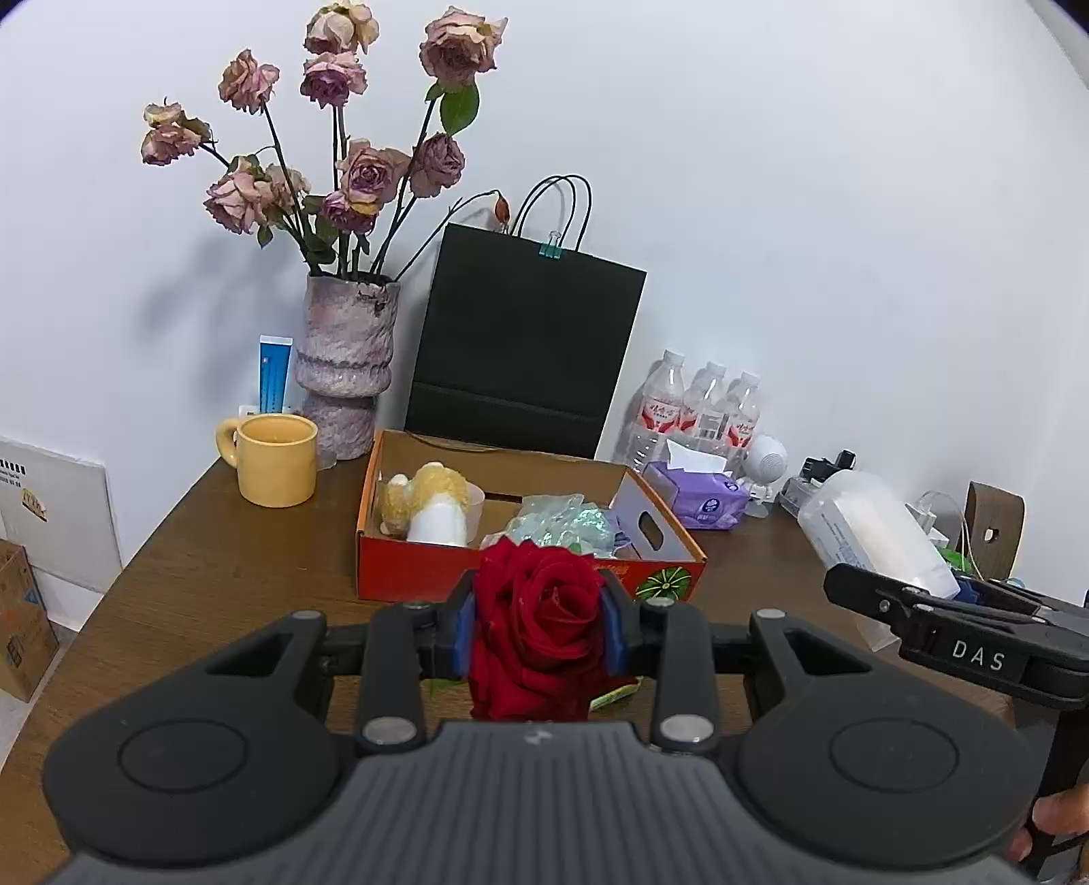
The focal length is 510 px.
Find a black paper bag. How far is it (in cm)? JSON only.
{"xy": [524, 355], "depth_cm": 61.7}
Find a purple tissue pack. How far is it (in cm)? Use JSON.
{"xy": [701, 500], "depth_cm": 68.6}
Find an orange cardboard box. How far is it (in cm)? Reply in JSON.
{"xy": [423, 565], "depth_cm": 40.8}
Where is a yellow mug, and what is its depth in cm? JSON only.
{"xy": [275, 469], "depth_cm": 48.7}
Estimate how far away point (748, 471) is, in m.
0.82
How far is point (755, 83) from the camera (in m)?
0.60
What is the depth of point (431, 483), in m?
0.46
